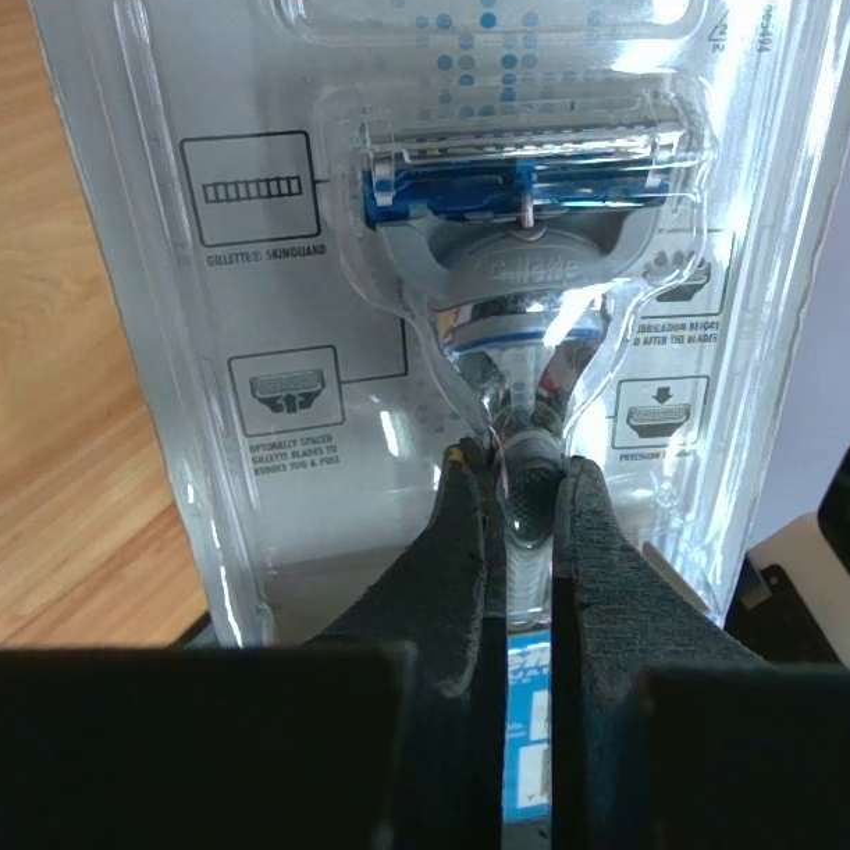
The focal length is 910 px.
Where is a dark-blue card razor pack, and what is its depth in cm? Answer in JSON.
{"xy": [462, 184], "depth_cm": 12.3}
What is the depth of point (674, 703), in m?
0.033
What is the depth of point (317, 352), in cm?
14.0
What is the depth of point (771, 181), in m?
0.144
